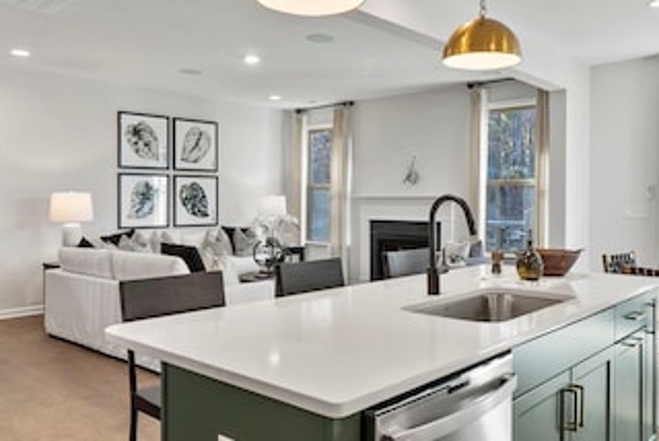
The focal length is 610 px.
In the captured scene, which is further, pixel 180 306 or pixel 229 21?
pixel 229 21

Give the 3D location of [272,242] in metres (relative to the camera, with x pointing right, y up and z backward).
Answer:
(-0.71, -0.28, -7.75)

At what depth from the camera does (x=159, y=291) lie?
6.92 feet

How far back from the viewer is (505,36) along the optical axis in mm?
2671

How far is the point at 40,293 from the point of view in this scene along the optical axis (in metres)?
7.01

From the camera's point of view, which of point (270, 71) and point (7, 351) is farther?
point (270, 71)

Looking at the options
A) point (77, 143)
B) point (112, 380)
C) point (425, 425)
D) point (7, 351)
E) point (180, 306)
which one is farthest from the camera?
point (77, 143)

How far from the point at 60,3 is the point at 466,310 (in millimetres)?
3627

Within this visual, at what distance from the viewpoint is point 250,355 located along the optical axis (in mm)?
1458

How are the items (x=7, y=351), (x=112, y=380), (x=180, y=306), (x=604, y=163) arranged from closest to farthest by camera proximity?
(x=180, y=306), (x=112, y=380), (x=7, y=351), (x=604, y=163)

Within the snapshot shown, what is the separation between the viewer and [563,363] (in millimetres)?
1920

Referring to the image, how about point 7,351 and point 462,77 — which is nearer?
point 7,351

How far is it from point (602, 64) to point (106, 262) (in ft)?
16.9

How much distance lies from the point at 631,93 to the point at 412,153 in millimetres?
2731

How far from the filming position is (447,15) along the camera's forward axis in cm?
426

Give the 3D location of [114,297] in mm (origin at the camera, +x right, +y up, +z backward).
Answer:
(-1676, -605, -4811)

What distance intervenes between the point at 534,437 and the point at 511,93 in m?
5.68

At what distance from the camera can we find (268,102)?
28.7 ft

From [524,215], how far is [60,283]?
4.85 metres

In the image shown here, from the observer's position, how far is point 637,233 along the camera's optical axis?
5919 mm

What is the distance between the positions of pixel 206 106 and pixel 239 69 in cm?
212

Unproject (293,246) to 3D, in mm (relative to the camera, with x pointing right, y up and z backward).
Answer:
(-495, -364, -8577)

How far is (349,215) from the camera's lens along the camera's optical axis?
8.53 meters
